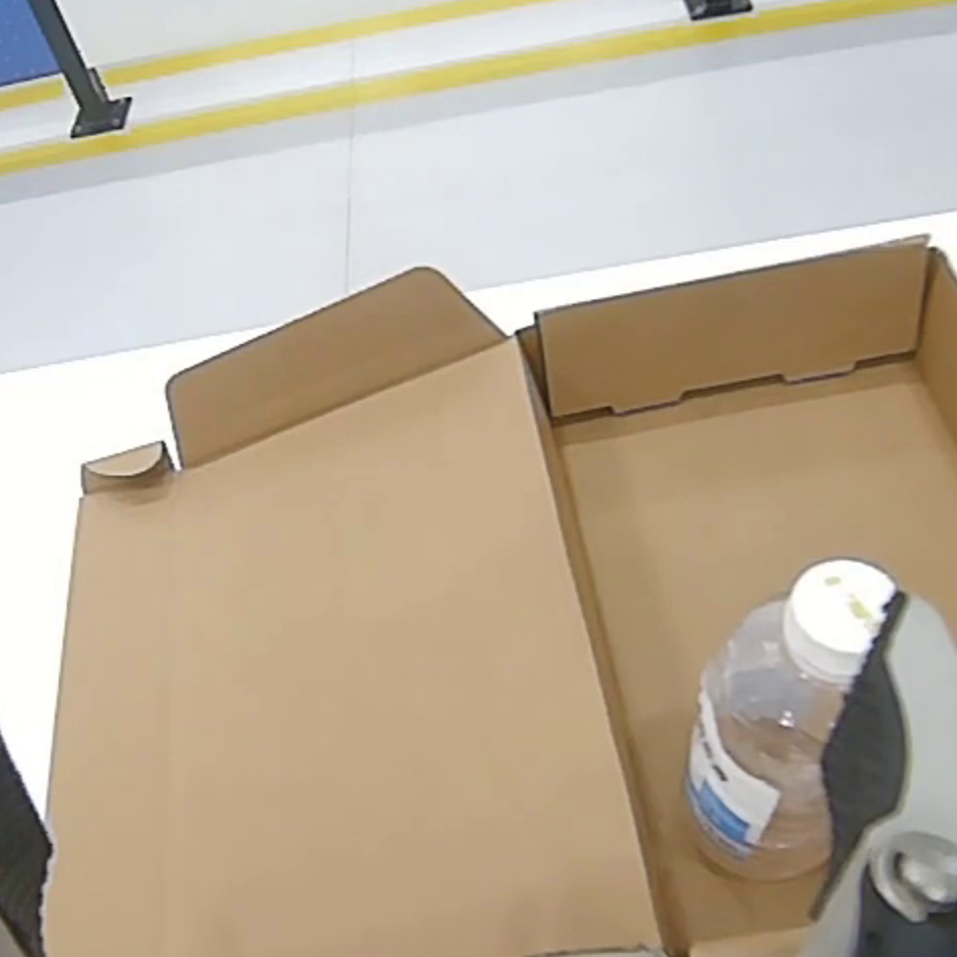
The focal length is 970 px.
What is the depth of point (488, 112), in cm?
210.5
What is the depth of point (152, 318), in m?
1.897
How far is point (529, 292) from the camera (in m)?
0.610
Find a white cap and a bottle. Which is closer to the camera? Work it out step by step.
White cap: pixel (836, 612), depth ≈ 26.6 cm
Bottle: pixel (773, 692), depth ≈ 29.5 cm
Comparison: 26.6 < 29.5
Closer: white cap
